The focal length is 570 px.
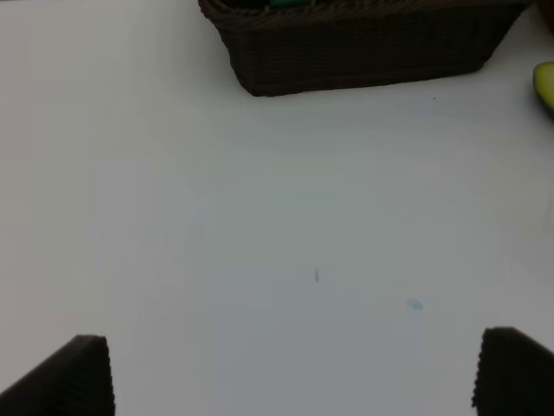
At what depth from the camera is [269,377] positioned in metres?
0.374

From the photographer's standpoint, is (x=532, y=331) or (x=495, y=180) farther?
(x=495, y=180)

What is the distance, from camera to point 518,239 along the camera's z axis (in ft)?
1.450

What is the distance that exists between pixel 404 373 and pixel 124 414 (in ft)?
0.591

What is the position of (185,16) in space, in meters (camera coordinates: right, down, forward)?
(-0.095, -0.198, 0.600)

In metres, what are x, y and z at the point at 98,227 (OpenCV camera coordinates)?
(-0.137, 0.015, 0.442)

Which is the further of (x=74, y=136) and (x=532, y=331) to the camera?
(x=74, y=136)

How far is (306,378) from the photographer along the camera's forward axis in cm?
37.4

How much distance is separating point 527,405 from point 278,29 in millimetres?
405

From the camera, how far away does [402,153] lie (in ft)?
1.617

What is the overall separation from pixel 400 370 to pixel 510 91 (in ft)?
0.994

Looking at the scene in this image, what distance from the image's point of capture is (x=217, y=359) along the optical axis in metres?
0.381

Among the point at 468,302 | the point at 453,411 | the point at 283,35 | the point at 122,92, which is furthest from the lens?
the point at 122,92

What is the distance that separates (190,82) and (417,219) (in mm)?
245

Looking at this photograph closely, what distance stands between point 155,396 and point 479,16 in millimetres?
390

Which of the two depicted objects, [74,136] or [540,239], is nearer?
[540,239]

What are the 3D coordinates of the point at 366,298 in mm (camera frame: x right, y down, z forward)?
(64, 64, 410)

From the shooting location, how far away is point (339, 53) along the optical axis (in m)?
0.497

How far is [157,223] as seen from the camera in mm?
446

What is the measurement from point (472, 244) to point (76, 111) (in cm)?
35.5

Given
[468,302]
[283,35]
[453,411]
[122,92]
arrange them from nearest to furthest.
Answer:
[453,411] < [468,302] < [283,35] < [122,92]

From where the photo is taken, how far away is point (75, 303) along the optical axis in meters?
0.404

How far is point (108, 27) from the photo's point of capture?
58.7 centimetres
